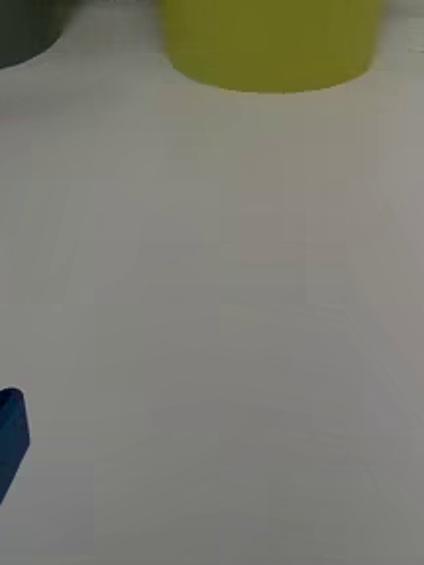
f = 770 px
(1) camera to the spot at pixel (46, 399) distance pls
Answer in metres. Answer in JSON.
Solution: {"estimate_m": 0.306}
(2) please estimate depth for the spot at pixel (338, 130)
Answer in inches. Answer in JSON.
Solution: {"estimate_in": 18.4}
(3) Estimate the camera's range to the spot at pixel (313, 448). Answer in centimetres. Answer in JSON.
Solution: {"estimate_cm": 28.0}
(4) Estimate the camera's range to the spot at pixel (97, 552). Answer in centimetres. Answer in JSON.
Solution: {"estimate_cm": 25.4}
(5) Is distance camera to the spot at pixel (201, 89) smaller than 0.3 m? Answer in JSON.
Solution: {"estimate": false}
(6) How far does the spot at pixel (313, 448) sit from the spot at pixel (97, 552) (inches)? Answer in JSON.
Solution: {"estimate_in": 3.1}
